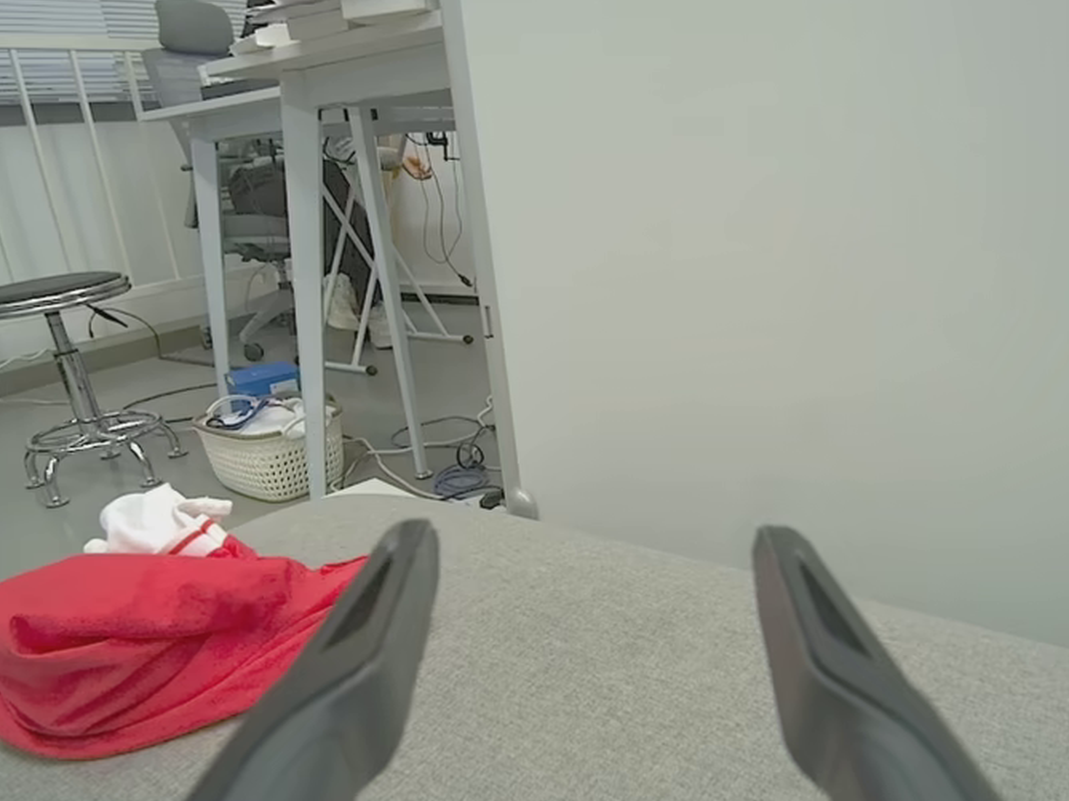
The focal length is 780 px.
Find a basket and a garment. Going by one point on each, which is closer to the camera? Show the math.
Basket: pixel (259, 462), depth ≈ 156.0 cm
Garment: pixel (125, 646), depth ≈ 35.1 cm
Compare the depths: 35.1 < 156.0
Closer: garment
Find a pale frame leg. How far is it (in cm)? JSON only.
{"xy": [401, 362], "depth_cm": 158.6}
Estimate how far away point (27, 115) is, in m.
2.554
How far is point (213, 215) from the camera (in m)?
1.792
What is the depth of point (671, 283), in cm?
69.0
